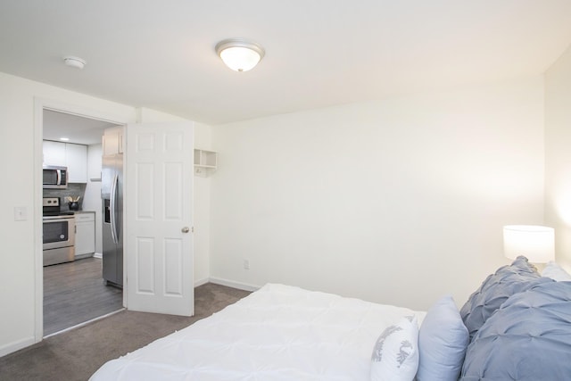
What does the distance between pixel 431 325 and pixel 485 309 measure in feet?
0.81

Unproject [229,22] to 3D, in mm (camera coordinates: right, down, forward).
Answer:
(-343, -1031, 1790)

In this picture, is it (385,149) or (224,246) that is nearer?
(385,149)

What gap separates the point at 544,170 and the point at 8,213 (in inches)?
187

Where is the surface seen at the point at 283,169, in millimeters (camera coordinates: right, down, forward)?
(-30, -274, 3895)

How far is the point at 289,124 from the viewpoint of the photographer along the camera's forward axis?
3842 millimetres

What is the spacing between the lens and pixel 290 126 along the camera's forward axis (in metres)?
3.84

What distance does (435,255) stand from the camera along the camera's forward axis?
2971 millimetres

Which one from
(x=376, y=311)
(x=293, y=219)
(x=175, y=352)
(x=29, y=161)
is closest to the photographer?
(x=175, y=352)

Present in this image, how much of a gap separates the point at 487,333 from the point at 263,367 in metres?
0.94

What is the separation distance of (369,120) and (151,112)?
271 cm

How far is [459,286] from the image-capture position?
2857 mm

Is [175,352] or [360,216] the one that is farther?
[360,216]

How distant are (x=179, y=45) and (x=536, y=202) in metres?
3.23

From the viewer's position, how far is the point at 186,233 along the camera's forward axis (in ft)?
11.1

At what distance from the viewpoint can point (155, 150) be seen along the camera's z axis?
3.45 meters

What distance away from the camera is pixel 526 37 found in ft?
6.44

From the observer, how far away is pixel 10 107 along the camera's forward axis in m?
2.59

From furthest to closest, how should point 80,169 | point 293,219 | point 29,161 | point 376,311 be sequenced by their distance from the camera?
point 80,169, point 293,219, point 29,161, point 376,311

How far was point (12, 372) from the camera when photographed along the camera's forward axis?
2271 mm

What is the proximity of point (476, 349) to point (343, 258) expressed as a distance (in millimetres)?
2457

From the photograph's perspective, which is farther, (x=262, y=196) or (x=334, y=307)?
(x=262, y=196)

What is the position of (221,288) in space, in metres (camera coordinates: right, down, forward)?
(-0.93, 1.43, 4.24)
